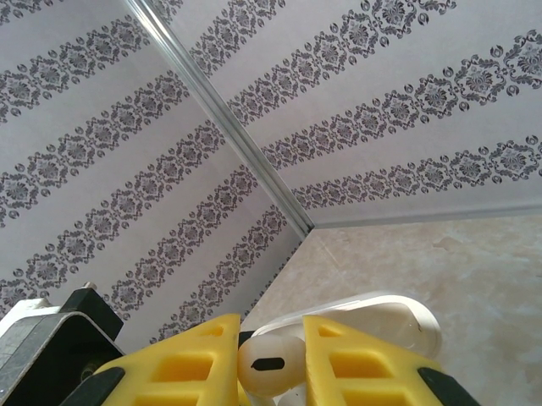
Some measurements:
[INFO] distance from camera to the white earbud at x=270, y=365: 7.6 cm
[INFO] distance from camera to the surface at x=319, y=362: 6.5 cm
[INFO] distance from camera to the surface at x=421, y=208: 64.2 cm
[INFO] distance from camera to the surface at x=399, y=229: 63.7 cm
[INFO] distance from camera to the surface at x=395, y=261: 57.5 cm
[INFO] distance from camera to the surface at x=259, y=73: 66.6 cm
